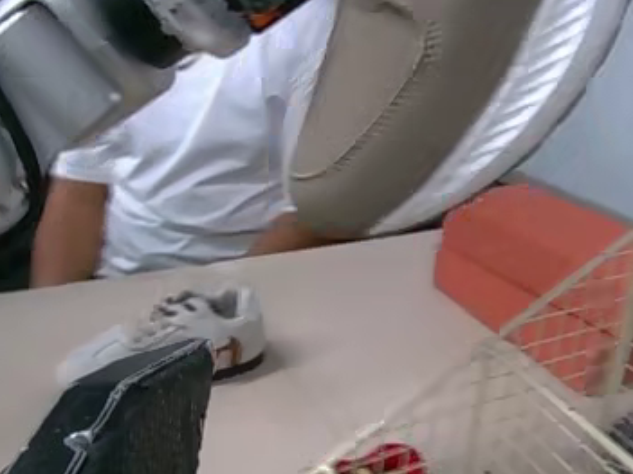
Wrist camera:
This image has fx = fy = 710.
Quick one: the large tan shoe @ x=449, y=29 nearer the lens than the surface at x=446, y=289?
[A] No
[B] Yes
B
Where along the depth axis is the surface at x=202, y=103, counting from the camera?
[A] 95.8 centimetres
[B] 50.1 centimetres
A
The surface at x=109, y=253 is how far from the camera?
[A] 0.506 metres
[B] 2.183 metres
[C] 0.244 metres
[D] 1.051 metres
D
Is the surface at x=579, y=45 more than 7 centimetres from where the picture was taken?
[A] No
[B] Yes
B
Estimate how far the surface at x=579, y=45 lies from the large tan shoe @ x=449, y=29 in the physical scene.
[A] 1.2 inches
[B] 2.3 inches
A
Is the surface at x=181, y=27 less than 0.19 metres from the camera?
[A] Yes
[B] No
B
